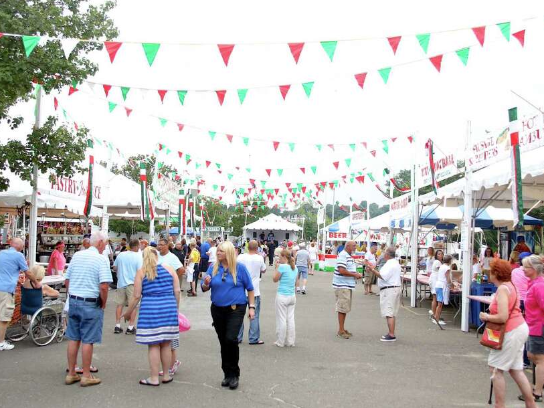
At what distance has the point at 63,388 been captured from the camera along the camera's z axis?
6943 mm

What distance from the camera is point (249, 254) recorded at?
10323mm

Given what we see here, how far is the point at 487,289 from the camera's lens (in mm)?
14184

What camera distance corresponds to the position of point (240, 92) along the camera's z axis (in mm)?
11484

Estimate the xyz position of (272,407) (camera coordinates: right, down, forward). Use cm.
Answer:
(0, 213, 640)

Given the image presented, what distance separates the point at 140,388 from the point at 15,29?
671 cm

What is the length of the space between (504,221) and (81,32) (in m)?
16.7

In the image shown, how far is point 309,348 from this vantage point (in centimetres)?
1005

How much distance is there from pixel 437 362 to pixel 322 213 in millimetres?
39005

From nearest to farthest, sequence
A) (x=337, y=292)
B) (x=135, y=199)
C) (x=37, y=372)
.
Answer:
(x=37, y=372) < (x=337, y=292) < (x=135, y=199)

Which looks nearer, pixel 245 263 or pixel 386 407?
pixel 386 407

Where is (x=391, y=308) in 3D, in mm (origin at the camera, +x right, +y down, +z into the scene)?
(2163, 1875, 10965)

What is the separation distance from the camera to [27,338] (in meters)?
10.1

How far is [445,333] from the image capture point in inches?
488

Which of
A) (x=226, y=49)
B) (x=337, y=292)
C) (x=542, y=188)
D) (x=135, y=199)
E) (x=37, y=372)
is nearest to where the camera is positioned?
(x=37, y=372)

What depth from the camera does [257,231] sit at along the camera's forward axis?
69.2 metres

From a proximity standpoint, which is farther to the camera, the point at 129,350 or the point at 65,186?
the point at 65,186

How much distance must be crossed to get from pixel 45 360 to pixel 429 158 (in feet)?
32.1

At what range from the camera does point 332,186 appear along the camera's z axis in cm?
3262

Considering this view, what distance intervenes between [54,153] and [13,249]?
9.78 feet

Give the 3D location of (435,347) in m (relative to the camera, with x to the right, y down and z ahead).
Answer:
(2.83, 2.48, 10.55)

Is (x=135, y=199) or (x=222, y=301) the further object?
(x=135, y=199)

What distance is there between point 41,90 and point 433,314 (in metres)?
10.5
